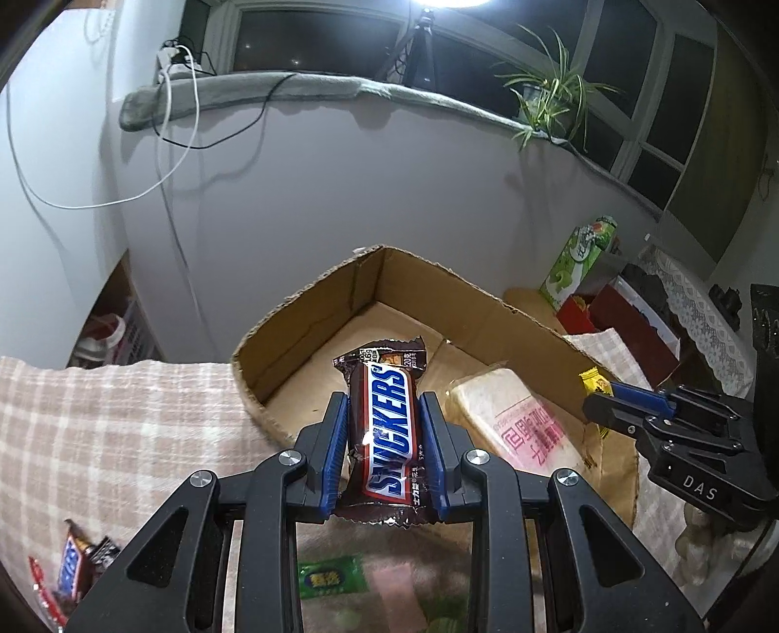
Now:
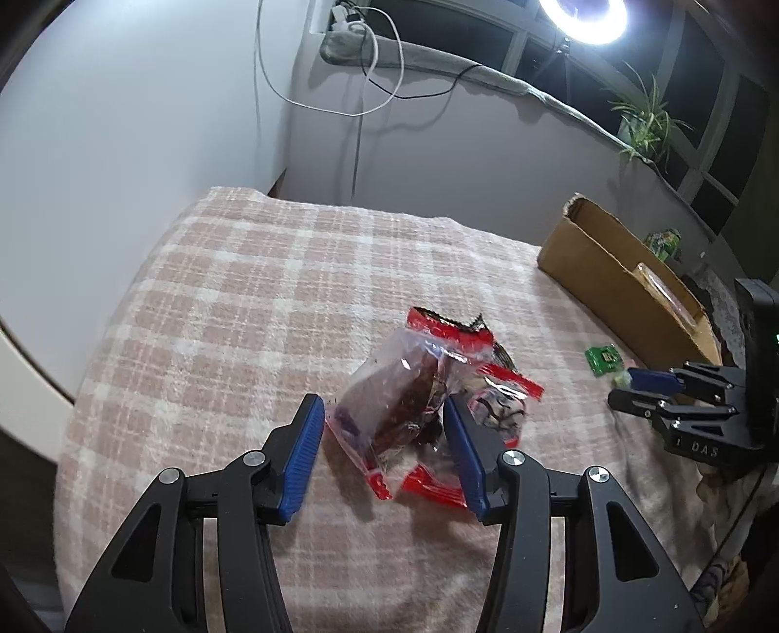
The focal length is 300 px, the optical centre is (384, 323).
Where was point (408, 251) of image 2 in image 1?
[90, 433]
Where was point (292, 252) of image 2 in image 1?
[27, 443]
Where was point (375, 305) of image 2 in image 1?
[60, 505]
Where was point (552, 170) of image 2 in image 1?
[421, 180]
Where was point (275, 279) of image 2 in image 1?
[21, 473]
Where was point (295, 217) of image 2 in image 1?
[33, 396]
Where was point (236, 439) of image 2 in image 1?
out of view
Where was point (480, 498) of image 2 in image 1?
on the gripper
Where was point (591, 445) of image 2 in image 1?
out of view
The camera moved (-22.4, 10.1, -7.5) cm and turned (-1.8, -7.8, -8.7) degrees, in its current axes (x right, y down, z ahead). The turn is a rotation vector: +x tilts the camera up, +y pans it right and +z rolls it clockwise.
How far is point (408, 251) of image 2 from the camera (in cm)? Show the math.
Match in image 1: (90, 433)
Lens distortion: too large to triangulate
Estimated depth ≈ 23.2 cm
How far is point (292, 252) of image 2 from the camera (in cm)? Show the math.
Match in image 1: (27, 443)
Lens distortion: too large to triangulate
Estimated depth ≈ 20.2 cm
